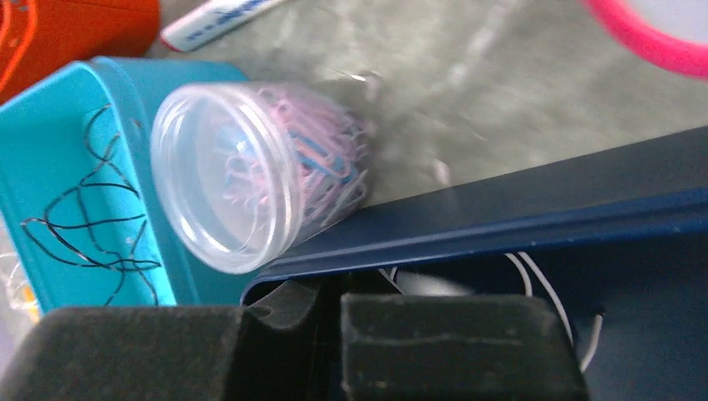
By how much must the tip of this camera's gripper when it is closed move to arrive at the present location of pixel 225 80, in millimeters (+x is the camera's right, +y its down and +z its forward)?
(-51, -68, 3)

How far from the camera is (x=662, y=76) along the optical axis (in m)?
0.09

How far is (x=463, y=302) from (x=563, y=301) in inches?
3.99

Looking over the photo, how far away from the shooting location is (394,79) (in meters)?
0.13

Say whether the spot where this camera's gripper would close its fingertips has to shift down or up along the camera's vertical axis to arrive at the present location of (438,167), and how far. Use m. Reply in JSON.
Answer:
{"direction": "up", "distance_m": 0.030}

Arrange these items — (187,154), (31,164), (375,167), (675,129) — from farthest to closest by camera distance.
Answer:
(31,164) → (375,167) → (187,154) → (675,129)

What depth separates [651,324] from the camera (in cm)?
10.5

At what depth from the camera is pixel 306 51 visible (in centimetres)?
14.3

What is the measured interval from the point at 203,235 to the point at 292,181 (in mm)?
41

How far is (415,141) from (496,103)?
3.0cm

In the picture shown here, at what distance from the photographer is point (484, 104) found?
11.4cm

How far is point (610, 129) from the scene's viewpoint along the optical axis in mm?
98

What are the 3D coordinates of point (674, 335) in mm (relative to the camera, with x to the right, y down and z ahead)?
(90, 39, 102)

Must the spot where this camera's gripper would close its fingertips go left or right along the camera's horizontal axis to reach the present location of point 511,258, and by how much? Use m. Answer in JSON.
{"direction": "right", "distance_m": 0.055}

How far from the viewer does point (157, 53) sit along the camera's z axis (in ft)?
0.63

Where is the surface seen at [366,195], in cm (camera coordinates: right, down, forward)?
(0.2, -0.1, 14.5)

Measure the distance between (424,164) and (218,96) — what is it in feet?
0.23

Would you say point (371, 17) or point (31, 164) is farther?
point (31, 164)

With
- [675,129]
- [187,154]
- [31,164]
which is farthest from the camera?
[31,164]

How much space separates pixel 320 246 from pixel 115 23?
154mm

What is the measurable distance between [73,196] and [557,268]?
29.6 centimetres

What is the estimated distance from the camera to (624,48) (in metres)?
0.09

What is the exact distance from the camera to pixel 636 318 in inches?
4.18

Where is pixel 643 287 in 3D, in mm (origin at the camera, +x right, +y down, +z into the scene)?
(81, 25, 102)

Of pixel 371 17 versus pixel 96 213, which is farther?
pixel 96 213

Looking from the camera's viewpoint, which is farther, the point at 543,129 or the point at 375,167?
the point at 375,167

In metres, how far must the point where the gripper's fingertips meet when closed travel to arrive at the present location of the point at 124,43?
0.15
